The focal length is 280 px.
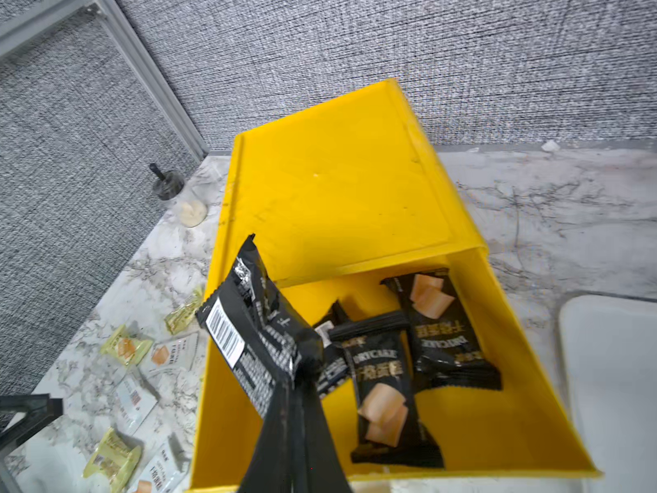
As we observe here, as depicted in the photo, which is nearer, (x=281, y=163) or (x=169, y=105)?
(x=281, y=163)

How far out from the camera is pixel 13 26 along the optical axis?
41.0cm

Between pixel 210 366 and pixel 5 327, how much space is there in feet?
2.06

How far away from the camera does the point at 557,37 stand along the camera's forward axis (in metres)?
0.42

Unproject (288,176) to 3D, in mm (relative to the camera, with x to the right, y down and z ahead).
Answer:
(-39, -60, 251)

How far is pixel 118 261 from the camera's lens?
651mm

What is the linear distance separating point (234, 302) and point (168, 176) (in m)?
0.54

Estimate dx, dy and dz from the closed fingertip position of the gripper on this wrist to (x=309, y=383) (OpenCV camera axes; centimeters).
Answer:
(0.5, -0.7, -0.5)

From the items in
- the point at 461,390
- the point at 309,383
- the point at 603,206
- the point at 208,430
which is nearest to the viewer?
the point at 309,383

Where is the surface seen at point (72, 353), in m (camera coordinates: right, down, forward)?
(-0.511, 0.199, 0.489)

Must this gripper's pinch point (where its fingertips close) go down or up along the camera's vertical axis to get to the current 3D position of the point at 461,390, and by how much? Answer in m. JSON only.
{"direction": "down", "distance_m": 0.037}

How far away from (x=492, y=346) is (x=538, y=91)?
46.1cm

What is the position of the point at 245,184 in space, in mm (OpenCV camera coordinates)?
(-83, -58, 262)

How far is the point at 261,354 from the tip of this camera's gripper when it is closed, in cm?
1.8

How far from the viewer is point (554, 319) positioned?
352 mm

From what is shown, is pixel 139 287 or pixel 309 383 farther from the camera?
pixel 139 287

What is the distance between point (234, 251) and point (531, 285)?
1.195 ft

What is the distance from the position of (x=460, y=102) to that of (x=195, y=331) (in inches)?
23.61

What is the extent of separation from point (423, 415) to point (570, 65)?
513 mm

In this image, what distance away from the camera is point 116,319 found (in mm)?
513

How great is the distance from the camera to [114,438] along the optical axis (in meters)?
0.37

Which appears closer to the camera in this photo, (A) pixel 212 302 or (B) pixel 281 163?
(A) pixel 212 302

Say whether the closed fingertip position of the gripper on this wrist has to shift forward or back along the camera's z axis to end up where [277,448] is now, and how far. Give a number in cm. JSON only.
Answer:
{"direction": "back", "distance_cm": 3.0}

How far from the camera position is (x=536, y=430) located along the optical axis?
0.16 meters

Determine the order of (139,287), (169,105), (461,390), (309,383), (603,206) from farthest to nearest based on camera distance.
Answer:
(169,105) → (139,287) → (603,206) → (461,390) → (309,383)

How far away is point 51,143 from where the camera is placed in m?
0.50

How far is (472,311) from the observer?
20.9cm
